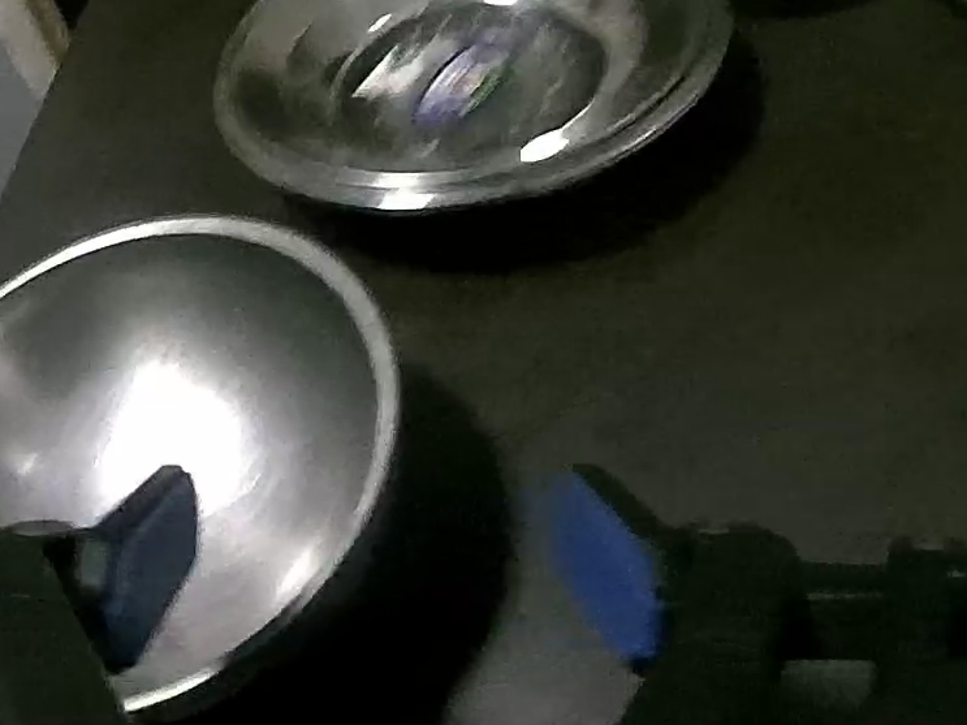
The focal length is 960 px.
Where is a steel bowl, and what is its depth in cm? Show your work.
Pixel: (491, 50)
Edges: (215, 96), (726, 11)
Apparent size = √((726 - 215)² + (96 - 11)²) = 518 px
Physical size ≈ 16.5 cm
Distance = focal length × physical size / apparent size = 960 × 16.5 / 518 = 30.6 cm
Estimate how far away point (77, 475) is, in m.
0.21
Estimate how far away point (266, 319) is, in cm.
20.8
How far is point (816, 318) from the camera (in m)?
0.23
